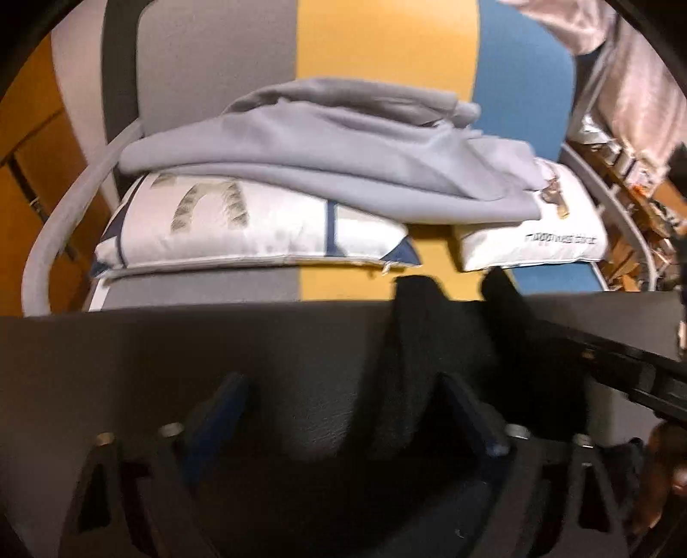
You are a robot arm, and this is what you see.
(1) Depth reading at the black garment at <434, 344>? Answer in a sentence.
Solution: By my estimate, the black garment at <434, 344> is 13.6 cm from the camera.
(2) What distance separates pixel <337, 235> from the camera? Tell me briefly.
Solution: Pixel <337, 235> has a depth from the camera of 32.5 cm.
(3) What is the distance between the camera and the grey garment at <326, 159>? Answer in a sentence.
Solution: The camera sees the grey garment at <326, 159> at a depth of 31.4 cm.
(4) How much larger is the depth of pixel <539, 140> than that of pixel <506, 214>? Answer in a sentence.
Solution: The camera's distance to pixel <539, 140> is greater than its distance to pixel <506, 214> by 13.0 cm.
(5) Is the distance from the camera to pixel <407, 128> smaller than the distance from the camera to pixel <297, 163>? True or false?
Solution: False.
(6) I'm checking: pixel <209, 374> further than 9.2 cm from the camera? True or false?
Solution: True.
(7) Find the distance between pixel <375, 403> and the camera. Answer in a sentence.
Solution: The distance between the camera and pixel <375, 403> comes out to 11.9 cm.
